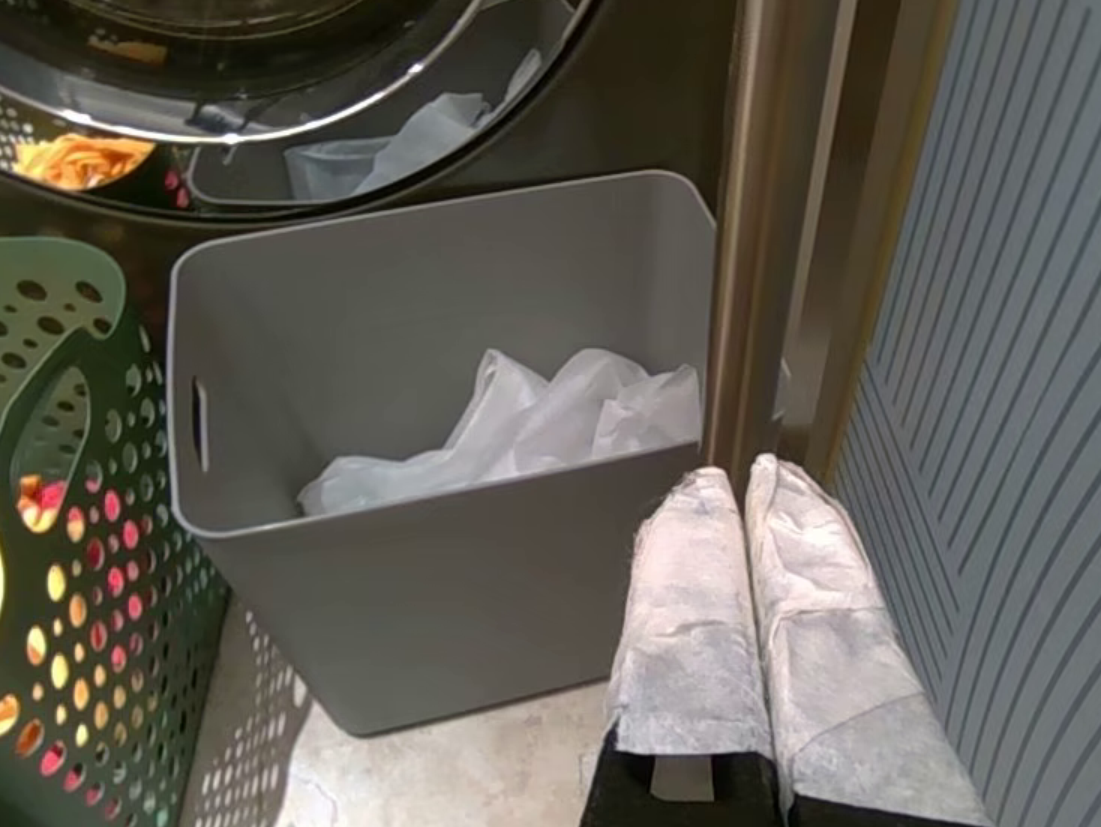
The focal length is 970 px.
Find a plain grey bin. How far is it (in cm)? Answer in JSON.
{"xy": [440, 601], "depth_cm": 62.2}
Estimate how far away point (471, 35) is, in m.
0.600
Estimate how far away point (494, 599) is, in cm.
63.9
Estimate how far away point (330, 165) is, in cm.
64.7
